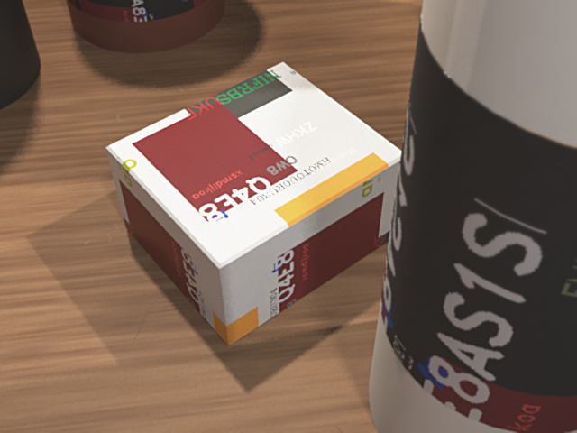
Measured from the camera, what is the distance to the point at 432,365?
0.492 ft

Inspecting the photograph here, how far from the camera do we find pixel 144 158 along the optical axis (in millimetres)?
211

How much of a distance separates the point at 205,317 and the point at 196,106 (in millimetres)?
64

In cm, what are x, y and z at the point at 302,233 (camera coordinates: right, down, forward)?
(0.4, 0.4, 20.0)

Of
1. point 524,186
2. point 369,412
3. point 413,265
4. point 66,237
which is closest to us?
point 524,186

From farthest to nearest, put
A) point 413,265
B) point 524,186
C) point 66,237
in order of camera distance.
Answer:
point 66,237 → point 413,265 → point 524,186

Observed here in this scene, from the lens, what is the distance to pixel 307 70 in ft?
0.979

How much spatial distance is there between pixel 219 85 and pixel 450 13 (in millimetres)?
198

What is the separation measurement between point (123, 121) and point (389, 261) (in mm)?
155

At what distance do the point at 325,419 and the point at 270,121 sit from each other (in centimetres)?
8.7

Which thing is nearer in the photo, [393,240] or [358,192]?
[393,240]

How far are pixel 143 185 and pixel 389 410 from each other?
0.088 meters

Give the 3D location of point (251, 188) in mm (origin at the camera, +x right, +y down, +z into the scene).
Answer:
(-10, -8, 203)

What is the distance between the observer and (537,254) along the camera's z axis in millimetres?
113

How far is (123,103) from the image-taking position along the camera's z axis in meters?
0.286

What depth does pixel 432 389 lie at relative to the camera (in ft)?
0.509

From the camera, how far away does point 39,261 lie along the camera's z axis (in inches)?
9.19

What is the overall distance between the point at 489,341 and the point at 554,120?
5.0 centimetres

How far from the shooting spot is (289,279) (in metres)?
0.211

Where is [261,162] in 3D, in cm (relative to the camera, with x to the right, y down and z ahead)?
(-0.8, -1.5, 21.0)

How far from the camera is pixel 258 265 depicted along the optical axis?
0.196 m

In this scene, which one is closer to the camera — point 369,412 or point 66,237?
point 369,412
